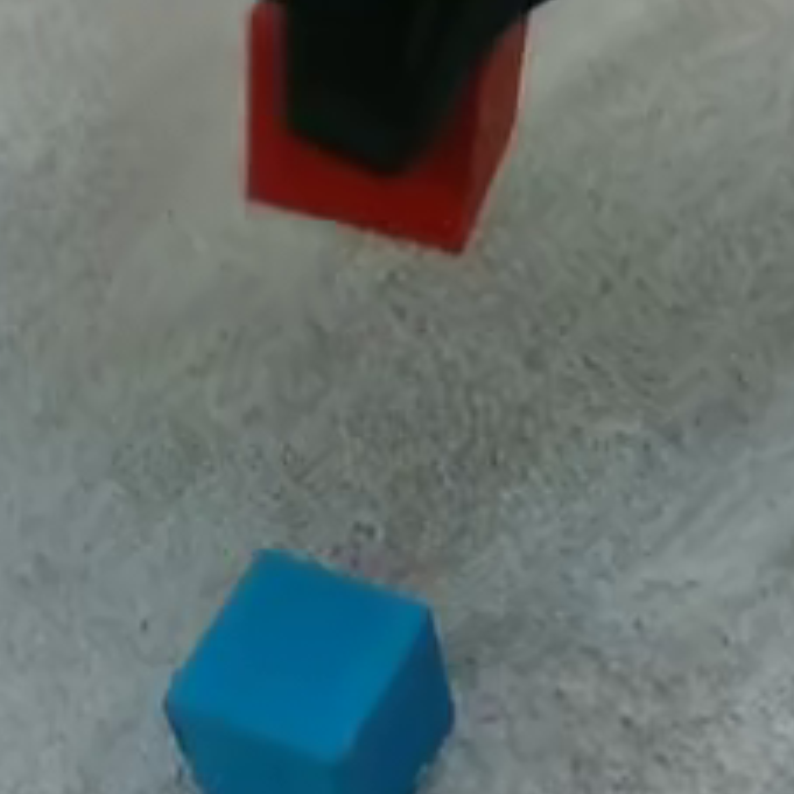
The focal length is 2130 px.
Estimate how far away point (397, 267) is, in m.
0.54
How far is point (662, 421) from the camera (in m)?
0.50
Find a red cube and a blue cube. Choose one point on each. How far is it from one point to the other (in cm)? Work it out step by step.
Red cube: at (403, 201), depth ≈ 35.6 cm
Blue cube: at (309, 697), depth ≈ 40.8 cm
Offset across the image ≈ 9.0 cm
Depth offset = 40.8 - 35.6 = 5.2 cm
Distance = sqrt(offset across the image^2 + depth offset^2) = sqrt(9.0^2 + 5.2^2) = 10.4 cm
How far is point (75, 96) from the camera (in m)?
0.59
